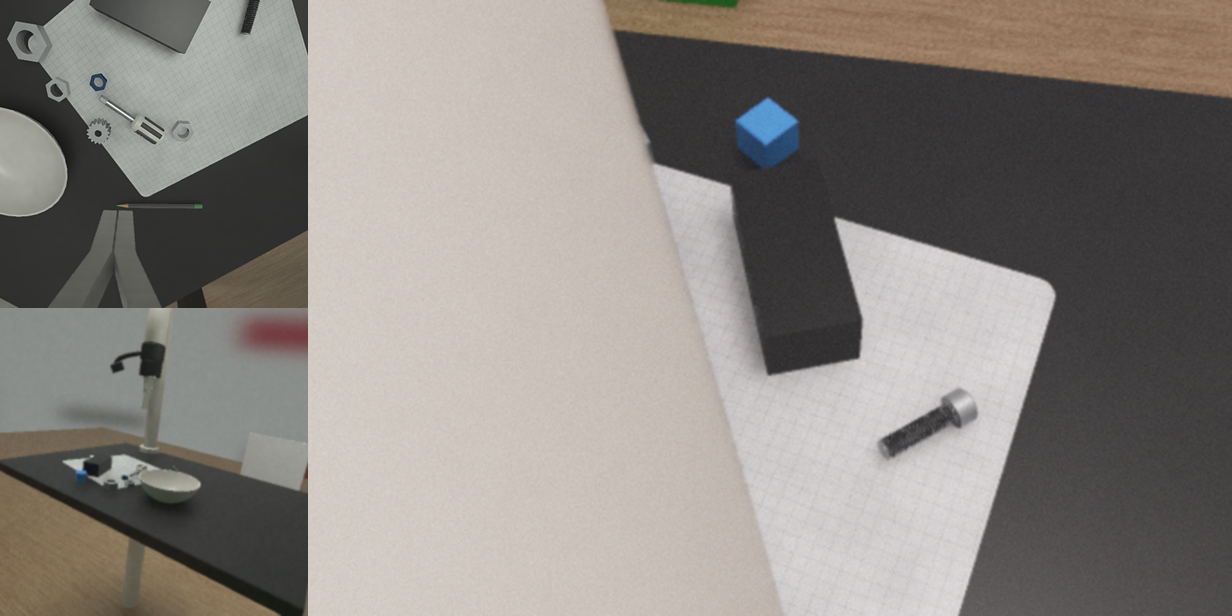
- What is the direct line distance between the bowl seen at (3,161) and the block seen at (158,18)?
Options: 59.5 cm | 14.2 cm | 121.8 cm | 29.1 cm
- 29.1 cm
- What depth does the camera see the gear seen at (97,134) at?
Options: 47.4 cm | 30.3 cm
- 30.3 cm
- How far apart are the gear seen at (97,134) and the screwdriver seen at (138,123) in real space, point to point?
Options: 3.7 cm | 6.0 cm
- 6.0 cm
